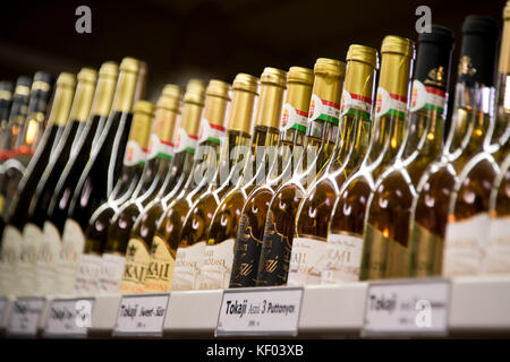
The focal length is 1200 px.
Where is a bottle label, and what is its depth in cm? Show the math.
Position in the image: (69, 257)
Edges: (65, 293), (74, 221)
Apparent span = √((74 - 65)² + (293 - 221)²) = 73 px
Physical span ≈ 10.1 cm
Distance from the camera = focal length × physical span / apparent span = 1200 × 10.1 / 73 = 166.0 cm
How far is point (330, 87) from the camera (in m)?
1.313
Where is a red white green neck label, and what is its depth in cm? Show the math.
Position in the image: (427, 97)
Edges: (411, 93), (445, 103)
Apparent span = √((445 - 411)² + (103 - 93)²) = 35 px
Physical span ≈ 3.5 cm
Distance from the camera = focal length × physical span / apparent span = 1200 × 3.5 / 35 = 120.0 cm
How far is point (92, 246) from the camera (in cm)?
166.3
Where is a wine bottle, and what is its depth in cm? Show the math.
Position in the image: (455, 145)
Edges: (416, 274), (491, 20)
Apparent span = √((491 - 416)² + (274 - 20)²) = 265 px
Physical span ≈ 25.4 cm
Distance from the camera = focal length × physical span / apparent span = 1200 × 25.4 / 265 = 115.0 cm
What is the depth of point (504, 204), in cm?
107.5
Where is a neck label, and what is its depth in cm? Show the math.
Position in the image: (390, 104)
Edges: (377, 100), (406, 109)
Apparent span = √((406 - 377)² + (109 - 100)²) = 30 px
Physical span ≈ 3.1 cm
Distance from the camera = focal length × physical span / apparent span = 1200 × 3.1 / 30 = 124.0 cm
